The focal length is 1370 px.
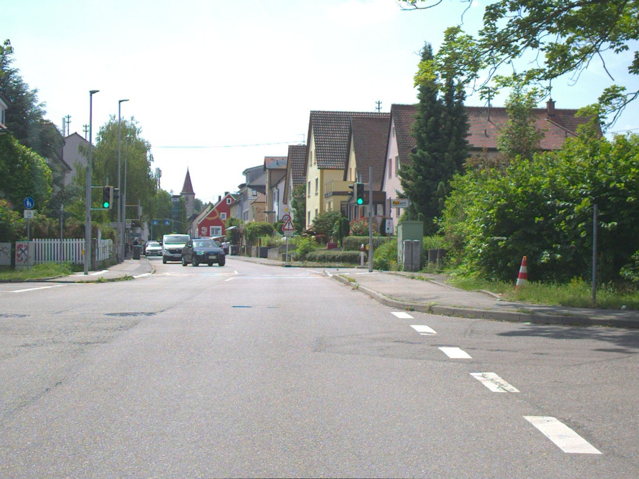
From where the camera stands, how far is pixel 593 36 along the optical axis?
25.0m

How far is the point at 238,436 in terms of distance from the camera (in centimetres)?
962

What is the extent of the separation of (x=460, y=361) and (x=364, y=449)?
623cm

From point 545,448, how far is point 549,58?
602 inches

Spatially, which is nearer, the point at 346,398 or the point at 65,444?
the point at 65,444

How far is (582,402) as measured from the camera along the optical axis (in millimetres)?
11790

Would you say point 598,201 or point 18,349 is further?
point 598,201

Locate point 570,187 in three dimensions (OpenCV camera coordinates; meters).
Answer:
(5.27, -1.08, 28.85)

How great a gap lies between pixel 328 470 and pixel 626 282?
20574 millimetres

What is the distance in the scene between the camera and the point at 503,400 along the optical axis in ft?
38.9

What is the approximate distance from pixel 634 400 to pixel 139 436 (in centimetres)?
473

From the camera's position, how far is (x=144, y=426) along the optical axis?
998 cm

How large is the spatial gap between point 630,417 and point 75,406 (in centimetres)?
446

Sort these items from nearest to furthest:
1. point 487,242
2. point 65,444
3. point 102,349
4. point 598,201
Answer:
point 65,444
point 102,349
point 598,201
point 487,242

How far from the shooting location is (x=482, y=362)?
1540cm

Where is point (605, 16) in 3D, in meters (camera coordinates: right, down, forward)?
(4.89, -3.80, 23.49)

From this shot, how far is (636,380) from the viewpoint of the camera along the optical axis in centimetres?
1349

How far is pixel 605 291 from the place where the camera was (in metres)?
27.5

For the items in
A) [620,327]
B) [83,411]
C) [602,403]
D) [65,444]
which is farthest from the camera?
[620,327]

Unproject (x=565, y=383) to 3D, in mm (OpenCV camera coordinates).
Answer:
(2386, 1384, 13323)

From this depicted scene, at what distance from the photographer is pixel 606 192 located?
94.2 ft

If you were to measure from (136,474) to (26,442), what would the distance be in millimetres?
1278

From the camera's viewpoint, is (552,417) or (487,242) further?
(487,242)
